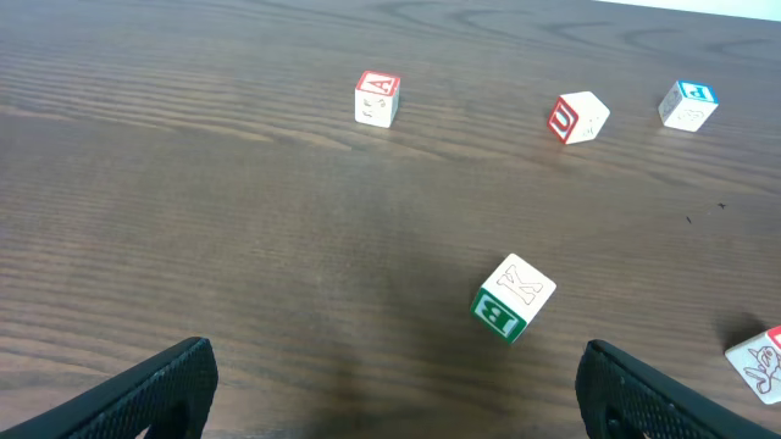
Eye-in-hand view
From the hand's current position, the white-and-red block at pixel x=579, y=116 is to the right.
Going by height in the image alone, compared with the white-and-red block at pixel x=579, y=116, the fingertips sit lower.
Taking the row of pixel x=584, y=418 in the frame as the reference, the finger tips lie above it.
